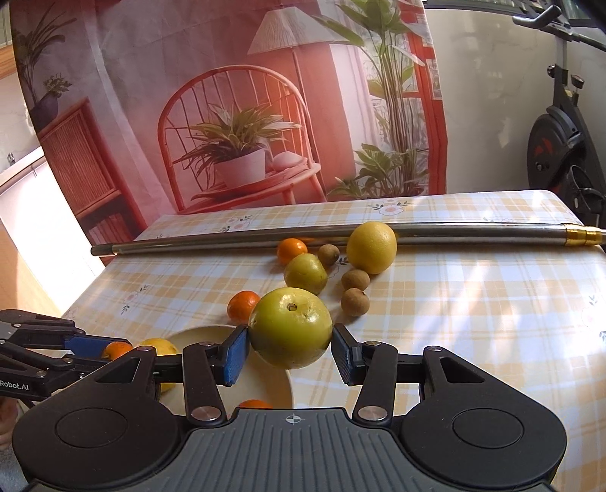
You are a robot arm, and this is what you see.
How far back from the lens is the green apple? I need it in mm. About 129 mm.
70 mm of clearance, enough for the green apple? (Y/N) Y.
